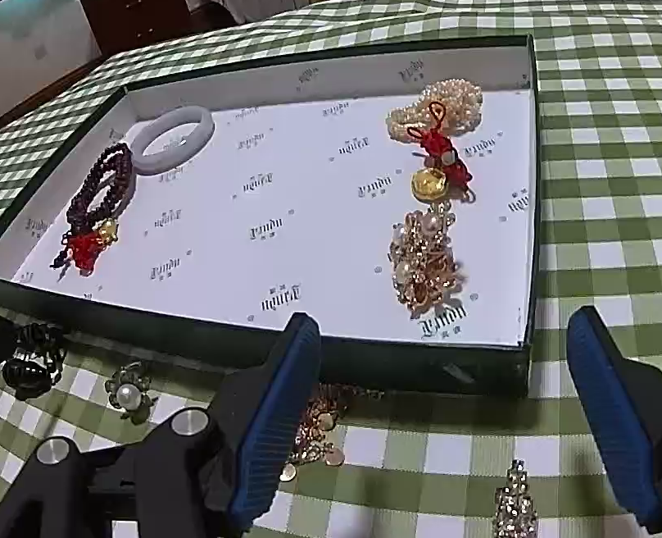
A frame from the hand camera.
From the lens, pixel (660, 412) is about 0.071 meters away.
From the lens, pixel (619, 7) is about 0.370 meters away.
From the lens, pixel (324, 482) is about 0.160 meters away.
